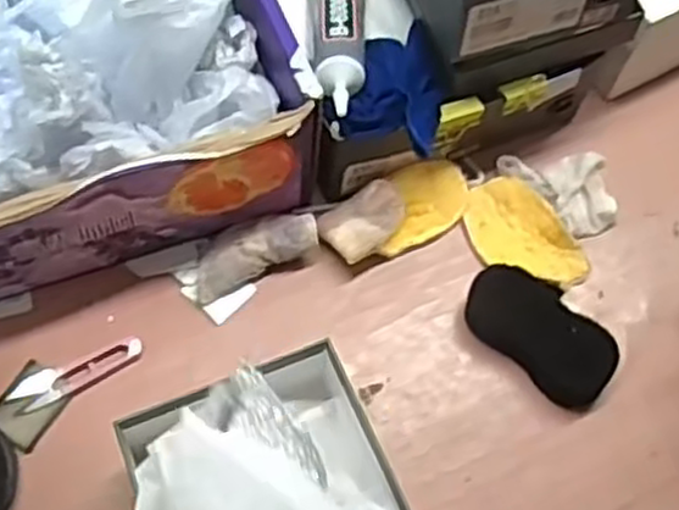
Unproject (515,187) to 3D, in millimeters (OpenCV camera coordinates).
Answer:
(153, -59, 754)

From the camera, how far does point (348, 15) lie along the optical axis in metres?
0.684

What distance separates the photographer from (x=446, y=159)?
745mm

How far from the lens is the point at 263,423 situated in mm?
415

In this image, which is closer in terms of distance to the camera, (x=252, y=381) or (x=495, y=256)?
(x=252, y=381)

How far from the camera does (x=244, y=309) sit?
27.76 inches

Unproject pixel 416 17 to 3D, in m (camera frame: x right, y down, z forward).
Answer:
(0.063, -0.195, 0.710)

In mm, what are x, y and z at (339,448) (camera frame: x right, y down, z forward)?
(0, 131, 589)

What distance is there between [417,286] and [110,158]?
0.904 feet

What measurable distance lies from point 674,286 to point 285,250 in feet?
1.106

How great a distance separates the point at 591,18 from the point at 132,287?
422 millimetres

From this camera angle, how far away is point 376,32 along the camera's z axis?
2.389 ft

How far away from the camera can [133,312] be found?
0.699m

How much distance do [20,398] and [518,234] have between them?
424 mm

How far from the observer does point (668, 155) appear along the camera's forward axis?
0.801 metres

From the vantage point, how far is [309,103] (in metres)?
0.628

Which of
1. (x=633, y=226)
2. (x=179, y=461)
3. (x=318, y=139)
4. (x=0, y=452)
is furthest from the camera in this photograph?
(x=633, y=226)

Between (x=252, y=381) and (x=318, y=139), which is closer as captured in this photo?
(x=252, y=381)

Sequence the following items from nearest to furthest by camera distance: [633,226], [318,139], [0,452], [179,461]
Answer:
[179,461]
[0,452]
[318,139]
[633,226]

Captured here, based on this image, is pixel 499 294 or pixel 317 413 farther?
pixel 499 294

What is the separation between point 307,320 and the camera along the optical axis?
2.298 feet

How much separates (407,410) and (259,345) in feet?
0.418

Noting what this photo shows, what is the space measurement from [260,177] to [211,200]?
0.143 ft
